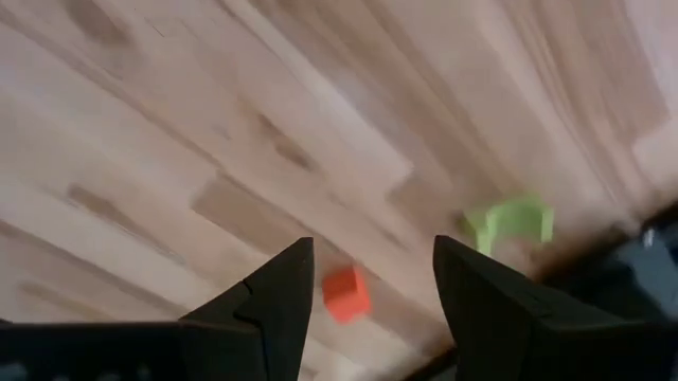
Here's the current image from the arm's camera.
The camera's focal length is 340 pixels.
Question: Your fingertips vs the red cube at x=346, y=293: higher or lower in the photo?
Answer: The fingertips are higher in the photo.

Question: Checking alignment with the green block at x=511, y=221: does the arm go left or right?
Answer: I'd say right.

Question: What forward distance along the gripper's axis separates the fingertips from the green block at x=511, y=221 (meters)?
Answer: Around 0.166 meters forward.

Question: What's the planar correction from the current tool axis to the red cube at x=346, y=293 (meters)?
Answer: You'd move 0.010 meters left and 0.114 meters down.

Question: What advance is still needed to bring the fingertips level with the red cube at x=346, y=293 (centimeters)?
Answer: 12.9 centimeters along the approach axis.

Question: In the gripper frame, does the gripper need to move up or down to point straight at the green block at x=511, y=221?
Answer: The gripper should go down.

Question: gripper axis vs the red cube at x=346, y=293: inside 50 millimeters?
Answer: no

